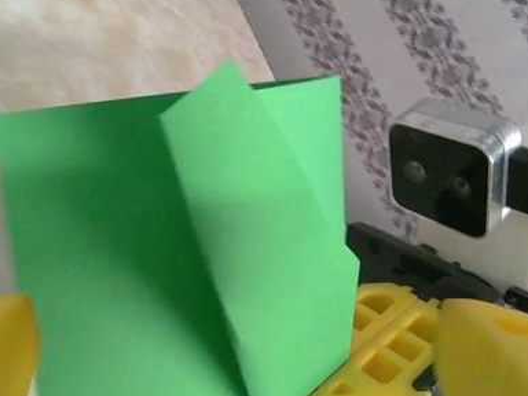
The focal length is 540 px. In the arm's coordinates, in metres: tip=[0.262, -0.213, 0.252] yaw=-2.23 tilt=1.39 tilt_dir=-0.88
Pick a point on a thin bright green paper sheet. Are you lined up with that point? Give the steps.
Thin bright green paper sheet: pixel (183, 263)
Where the gripper would land, going straight down: (85, 384)
Gap right in the picture ≈ 0.006 m
Gap up in the picture ≈ 0.025 m
Picture right, in the arm's axes = (cos(yaw), sin(yaw)) = (cos(-2.23), sin(-2.23)) = (-0.612, -0.790)
Picture up, in the arm's axes = (-sin(yaw), cos(yaw)) = (0.790, -0.612)
Move = gap right × picture right + gap up × picture up = 0.006 × (-0.612, -0.790) + 0.025 × (0.790, -0.612) = (0.016, -0.020) m
New position = tip + move = (0.262, -0.213) + (0.016, -0.020) = (0.278, -0.233) m
Distance to move = √(0.016² + (-0.020)²) = 0.026 m
Lined up (within 0.02 m)? 0.026 ≥ 0.02, so no
